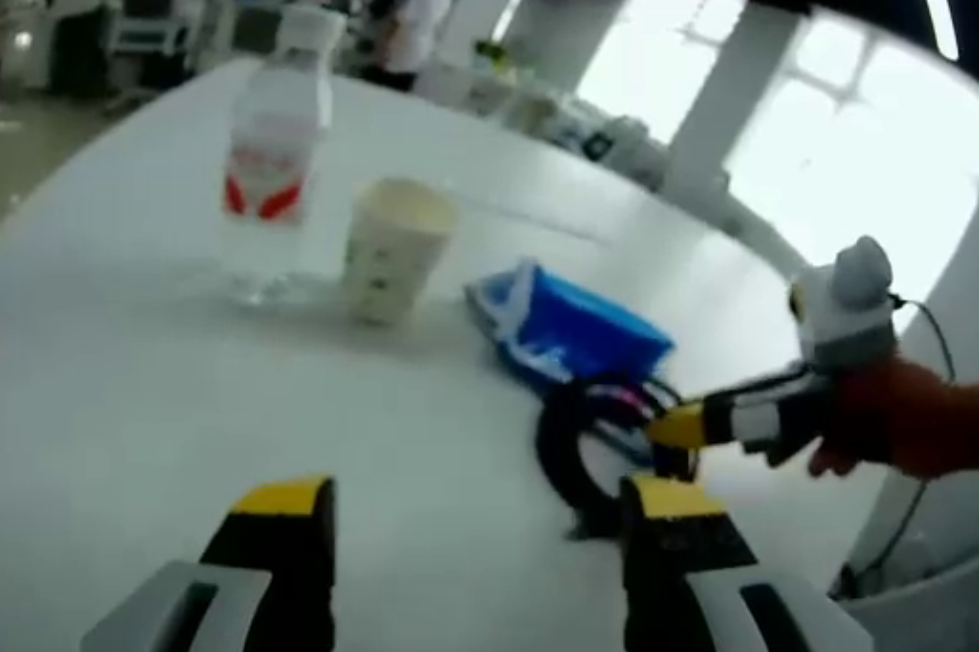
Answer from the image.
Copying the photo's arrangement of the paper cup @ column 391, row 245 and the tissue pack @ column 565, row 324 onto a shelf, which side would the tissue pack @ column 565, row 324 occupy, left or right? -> right
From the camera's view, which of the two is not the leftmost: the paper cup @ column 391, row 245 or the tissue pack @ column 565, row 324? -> the tissue pack
